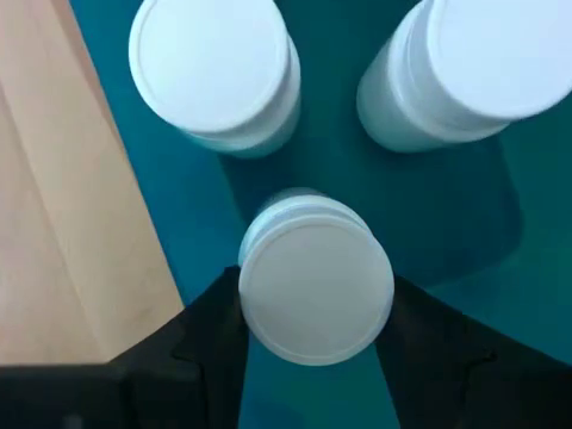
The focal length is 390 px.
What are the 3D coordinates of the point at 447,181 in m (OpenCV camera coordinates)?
(0.064, -0.013, 0.155)

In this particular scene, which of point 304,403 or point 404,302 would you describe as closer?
point 404,302

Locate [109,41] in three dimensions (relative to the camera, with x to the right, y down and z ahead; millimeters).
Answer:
(-71, -69, 152)

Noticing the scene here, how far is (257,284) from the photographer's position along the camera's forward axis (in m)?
0.085

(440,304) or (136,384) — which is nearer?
(136,384)

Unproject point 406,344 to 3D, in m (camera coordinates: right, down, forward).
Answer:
(0.026, 0.028, 0.082)

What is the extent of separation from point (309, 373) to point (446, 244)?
7.8 centimetres

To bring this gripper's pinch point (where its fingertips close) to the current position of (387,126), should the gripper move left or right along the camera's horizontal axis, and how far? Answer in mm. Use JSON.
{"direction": "right", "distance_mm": 25}

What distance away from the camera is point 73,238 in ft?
0.524

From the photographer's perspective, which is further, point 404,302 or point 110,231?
point 110,231

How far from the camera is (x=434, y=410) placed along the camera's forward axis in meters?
0.072

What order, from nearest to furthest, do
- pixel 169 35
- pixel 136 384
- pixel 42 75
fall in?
1. pixel 136 384
2. pixel 169 35
3. pixel 42 75

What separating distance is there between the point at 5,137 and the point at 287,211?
13.8 centimetres

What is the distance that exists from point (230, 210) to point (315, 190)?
3.5 centimetres

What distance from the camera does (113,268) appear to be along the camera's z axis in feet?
0.527

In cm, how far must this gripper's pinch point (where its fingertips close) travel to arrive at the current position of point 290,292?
2.6

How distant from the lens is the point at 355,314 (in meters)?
0.086

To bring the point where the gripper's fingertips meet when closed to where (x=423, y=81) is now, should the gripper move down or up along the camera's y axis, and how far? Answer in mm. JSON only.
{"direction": "up", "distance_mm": 50}

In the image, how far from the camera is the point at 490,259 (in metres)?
0.157

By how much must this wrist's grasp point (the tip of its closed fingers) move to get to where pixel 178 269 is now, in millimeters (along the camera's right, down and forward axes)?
(-52, 3, 50)

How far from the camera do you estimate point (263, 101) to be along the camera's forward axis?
0.267ft

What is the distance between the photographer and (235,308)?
8.3cm

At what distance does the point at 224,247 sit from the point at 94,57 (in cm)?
9.2

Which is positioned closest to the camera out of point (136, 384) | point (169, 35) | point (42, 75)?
point (136, 384)

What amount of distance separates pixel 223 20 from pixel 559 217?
5.85 inches

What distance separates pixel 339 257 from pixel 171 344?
0.039 m

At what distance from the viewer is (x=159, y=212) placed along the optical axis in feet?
0.518
